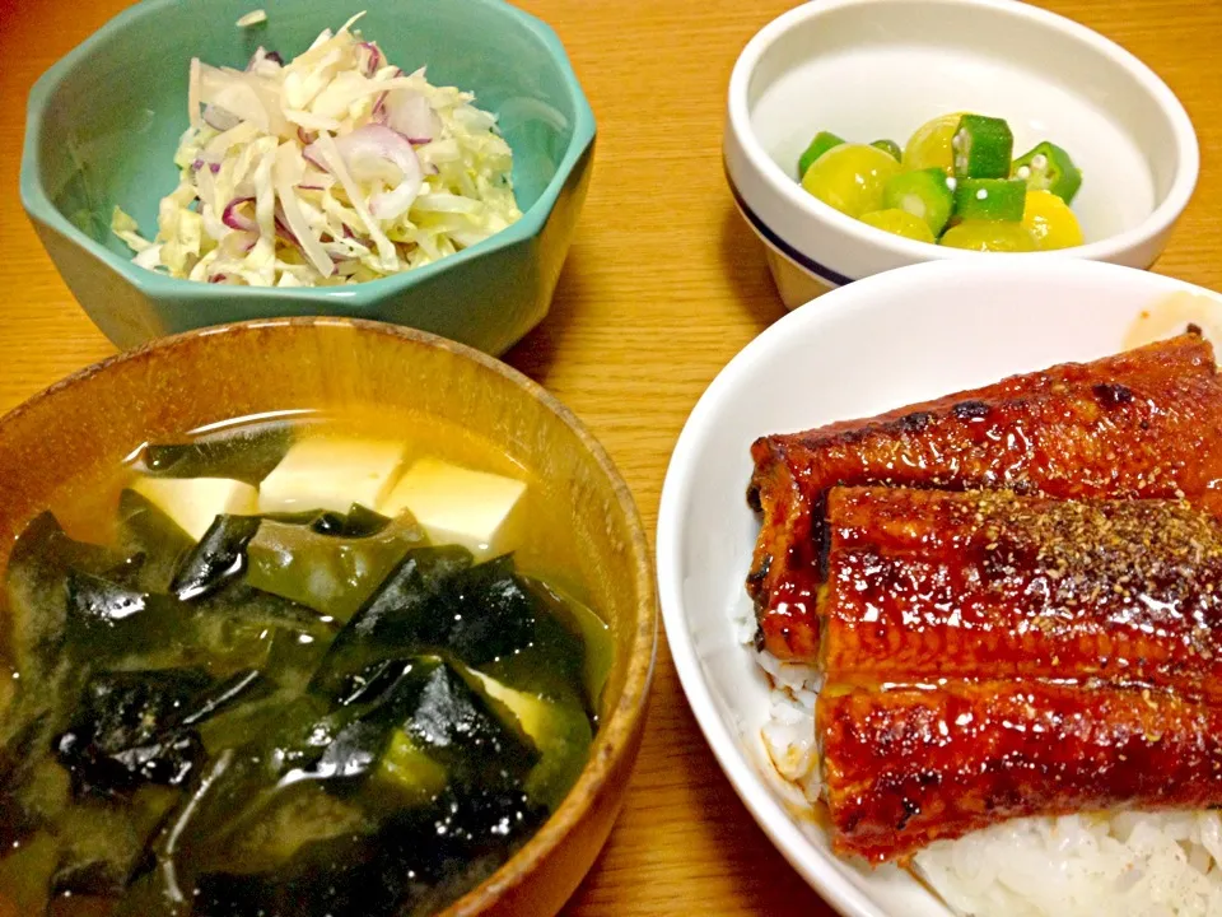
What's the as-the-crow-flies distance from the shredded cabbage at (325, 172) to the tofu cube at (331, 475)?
3.4 inches
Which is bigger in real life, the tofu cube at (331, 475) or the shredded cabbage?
the shredded cabbage
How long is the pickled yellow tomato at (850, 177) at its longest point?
0.9 inches
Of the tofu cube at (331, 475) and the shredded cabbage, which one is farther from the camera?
the shredded cabbage
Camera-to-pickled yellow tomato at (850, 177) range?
14.0 inches
